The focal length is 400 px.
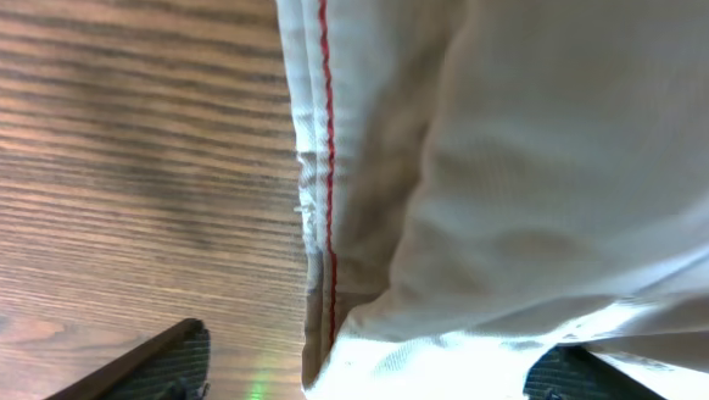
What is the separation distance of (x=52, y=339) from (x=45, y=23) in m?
0.165

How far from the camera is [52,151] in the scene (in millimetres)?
85

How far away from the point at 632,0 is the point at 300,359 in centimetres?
14.0

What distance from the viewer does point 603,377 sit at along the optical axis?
0.066m

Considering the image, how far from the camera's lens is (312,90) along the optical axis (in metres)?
0.065

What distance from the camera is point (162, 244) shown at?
0.104 m

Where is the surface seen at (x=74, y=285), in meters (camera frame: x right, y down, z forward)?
(-0.091, 0.028, 0.131)

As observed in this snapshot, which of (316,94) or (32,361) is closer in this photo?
(316,94)

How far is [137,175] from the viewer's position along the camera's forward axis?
0.086 metres

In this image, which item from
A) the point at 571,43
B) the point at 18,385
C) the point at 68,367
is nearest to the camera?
the point at 571,43

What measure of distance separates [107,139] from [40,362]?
0.624 feet

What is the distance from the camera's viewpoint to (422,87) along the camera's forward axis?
2.41 inches

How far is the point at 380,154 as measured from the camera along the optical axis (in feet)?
0.235

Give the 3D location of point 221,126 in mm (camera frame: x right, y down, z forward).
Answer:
(-24, -13, 72)

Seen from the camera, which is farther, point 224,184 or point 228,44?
point 224,184

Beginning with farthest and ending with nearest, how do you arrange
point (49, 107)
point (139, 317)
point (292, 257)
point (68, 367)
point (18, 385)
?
1. point (18, 385)
2. point (68, 367)
3. point (139, 317)
4. point (292, 257)
5. point (49, 107)

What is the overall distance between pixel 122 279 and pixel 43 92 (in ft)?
0.222

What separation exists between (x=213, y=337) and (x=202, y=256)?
0.171ft

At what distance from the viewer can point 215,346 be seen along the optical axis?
15.0cm

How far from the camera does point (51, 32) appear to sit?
0.212 feet

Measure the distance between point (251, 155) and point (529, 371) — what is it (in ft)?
0.261

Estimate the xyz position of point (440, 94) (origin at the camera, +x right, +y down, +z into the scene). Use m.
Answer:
(0.013, -0.016, 0.060)

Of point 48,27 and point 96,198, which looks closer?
point 48,27
